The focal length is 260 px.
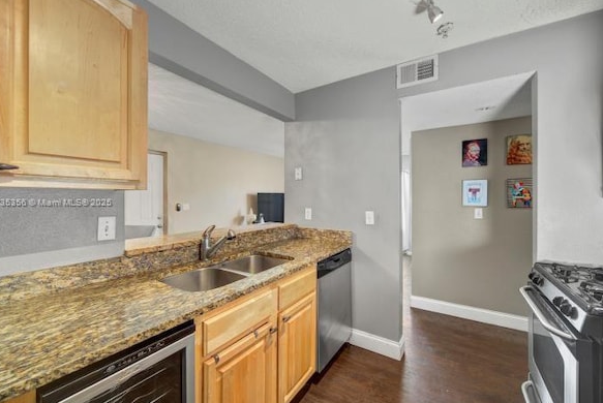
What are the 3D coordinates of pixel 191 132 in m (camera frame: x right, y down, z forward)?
(-1.86, -1.17, 4.41)

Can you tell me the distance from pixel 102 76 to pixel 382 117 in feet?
6.33

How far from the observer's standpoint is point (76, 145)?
40.7 inches

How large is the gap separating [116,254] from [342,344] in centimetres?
185

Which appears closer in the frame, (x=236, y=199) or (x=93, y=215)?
(x=93, y=215)

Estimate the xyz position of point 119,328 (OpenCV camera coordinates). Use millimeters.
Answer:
(-601, 418, 861)

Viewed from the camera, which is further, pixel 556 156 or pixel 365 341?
pixel 365 341

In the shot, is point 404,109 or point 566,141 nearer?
point 566,141

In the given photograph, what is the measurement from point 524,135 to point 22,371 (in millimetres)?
3640

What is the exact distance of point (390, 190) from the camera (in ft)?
7.21

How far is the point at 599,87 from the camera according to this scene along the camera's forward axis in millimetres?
1494

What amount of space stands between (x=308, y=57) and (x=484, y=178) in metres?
2.20

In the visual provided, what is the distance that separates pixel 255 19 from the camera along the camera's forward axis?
5.31 ft

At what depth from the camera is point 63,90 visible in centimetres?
101

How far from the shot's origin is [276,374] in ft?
4.78

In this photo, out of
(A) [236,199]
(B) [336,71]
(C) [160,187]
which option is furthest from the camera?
(A) [236,199]

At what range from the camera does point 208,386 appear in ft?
3.50

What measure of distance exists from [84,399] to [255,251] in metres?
1.32

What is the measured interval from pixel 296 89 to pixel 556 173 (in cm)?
218

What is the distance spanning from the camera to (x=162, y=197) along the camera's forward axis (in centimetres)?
440

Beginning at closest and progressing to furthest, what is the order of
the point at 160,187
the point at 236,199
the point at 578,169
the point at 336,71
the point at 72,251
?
the point at 72,251 → the point at 578,169 → the point at 336,71 → the point at 160,187 → the point at 236,199

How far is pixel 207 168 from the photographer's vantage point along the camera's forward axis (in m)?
5.10

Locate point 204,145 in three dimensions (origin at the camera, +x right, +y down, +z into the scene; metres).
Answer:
(-1.88, -1.09, 5.02)
